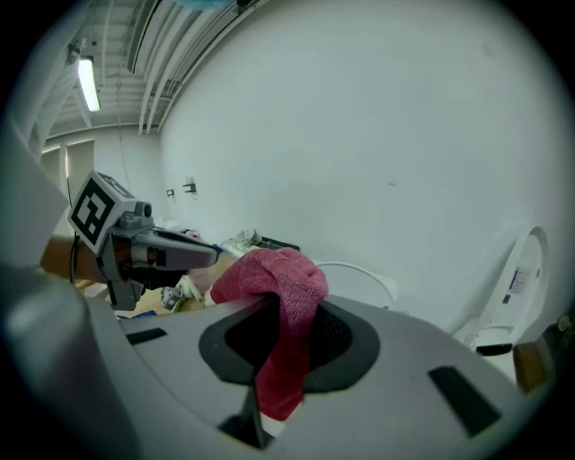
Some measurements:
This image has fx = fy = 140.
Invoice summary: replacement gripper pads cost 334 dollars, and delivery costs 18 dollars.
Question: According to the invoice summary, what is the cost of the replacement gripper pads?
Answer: 334 dollars

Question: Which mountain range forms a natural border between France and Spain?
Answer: The Pyrenees

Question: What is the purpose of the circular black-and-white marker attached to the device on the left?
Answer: The black-and-white marker on that device is square rather than circular, and its purpose is not stated in the photo.

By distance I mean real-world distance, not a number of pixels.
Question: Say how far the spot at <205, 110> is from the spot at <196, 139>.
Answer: 318 millimetres

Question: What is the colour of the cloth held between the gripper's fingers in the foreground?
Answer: Pinkish red

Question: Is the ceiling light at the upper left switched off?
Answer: No, the ceiling light is illuminated.

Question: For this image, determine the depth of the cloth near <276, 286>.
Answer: 93 millimetres

